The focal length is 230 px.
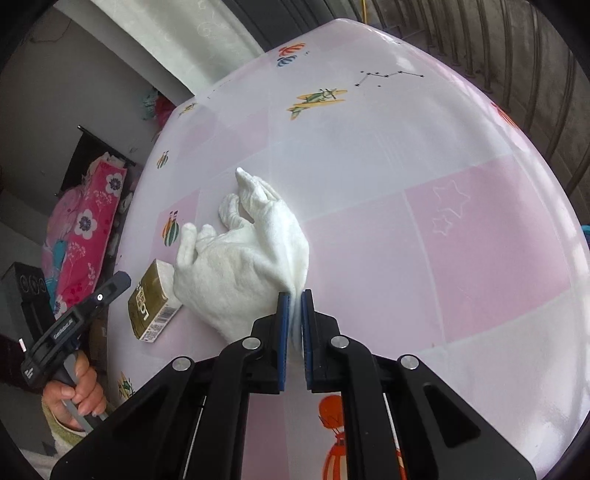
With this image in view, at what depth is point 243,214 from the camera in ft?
0.607

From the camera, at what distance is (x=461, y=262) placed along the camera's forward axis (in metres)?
0.099

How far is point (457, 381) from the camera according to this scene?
0.076m

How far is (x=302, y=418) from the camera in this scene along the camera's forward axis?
10.8cm

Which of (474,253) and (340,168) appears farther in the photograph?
(340,168)

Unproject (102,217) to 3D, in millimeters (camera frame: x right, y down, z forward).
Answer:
(-1700, -235, 1492)

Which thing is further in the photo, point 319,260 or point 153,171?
point 153,171

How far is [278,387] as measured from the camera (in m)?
0.063

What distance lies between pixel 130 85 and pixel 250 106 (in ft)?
5.730

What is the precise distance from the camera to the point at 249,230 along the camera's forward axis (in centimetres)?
15.4

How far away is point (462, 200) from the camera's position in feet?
0.356

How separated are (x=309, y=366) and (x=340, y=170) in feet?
0.449

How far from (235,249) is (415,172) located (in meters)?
0.130

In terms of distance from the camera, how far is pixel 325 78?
0.227m

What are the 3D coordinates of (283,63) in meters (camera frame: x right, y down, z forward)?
(-0.016, -0.321, 0.312)

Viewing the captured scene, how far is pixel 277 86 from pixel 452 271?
31.8 centimetres

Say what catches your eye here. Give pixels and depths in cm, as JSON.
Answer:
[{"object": "white cotton glove", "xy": [243, 259], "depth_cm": 13.5}]

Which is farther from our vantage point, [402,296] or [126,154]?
[126,154]
